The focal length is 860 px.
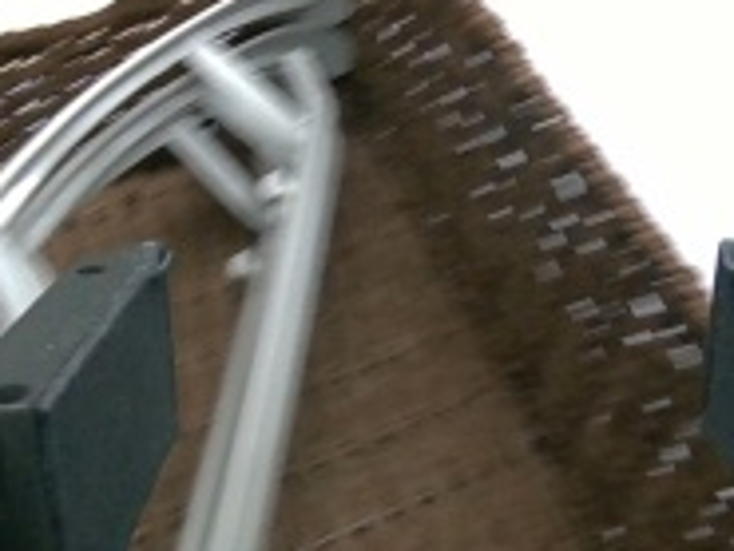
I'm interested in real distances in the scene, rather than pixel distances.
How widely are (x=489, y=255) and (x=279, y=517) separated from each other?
104mm

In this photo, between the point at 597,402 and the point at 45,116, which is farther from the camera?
the point at 45,116

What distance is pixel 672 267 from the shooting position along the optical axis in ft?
0.597

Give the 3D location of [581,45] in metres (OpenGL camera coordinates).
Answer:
(0.104, 0.112, -0.412)

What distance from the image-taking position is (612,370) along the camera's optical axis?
22.0cm

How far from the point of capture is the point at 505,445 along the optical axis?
0.281 metres

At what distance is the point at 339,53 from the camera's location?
0.344 m

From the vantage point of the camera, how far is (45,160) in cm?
23.7

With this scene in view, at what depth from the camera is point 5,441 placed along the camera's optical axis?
69mm

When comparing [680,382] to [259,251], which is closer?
[680,382]

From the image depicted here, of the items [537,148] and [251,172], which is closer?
[537,148]

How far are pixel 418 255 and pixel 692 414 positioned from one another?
0.149 metres

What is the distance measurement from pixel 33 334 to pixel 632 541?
0.655 ft

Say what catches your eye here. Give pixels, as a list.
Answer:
- grey metal frames (255, 299)

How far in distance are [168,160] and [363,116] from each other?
8.2cm

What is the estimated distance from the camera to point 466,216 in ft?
0.933

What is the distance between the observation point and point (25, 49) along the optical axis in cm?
30.0

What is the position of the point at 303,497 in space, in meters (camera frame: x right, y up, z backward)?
(-0.019, -0.068, -0.269)
